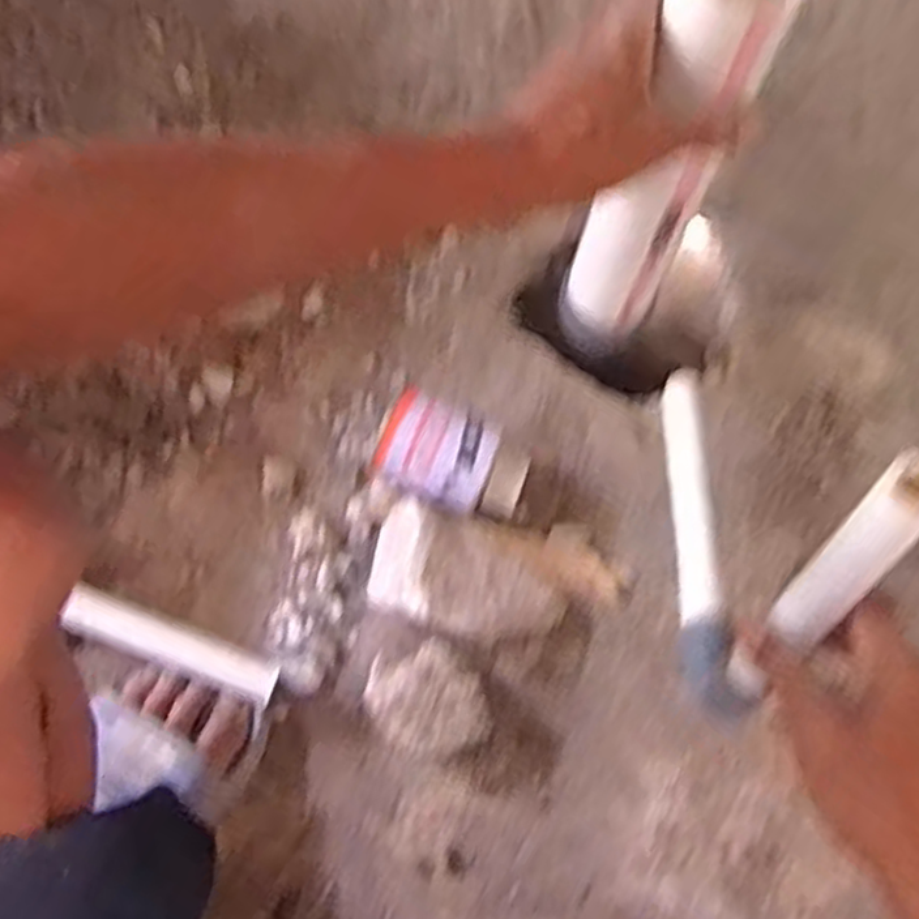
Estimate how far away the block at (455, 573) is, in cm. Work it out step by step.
Edges: (374, 546), (561, 618)
Actual size ≈ 14.0 cm
Size in the image = √((561 - 374)² + (618 - 546)²) = 200 px
Focal length ≈ 950 px
Depth = focal length × actual size / size in the image = 950 × 14.0 / 200 = 66.5 cm
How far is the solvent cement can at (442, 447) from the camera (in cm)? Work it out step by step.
Edges: (381, 429), (525, 487)
Actual size ≈ 11.0 cm
Size in the image = √((525 - 381)² + (487 - 429)²) = 155 px
Depth = focal length × actual size / size in the image = 950 × 11.0 / 155 = 67.4 cm
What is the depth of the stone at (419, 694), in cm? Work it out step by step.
Edges: (361, 702), (489, 702)
Actual size ≈ 8.8 cm
Size in the image = 489 - 361 = 128 px
Depth = focal length × actual size / size in the image = 950 × 8.8 / 128 = 65.3 cm
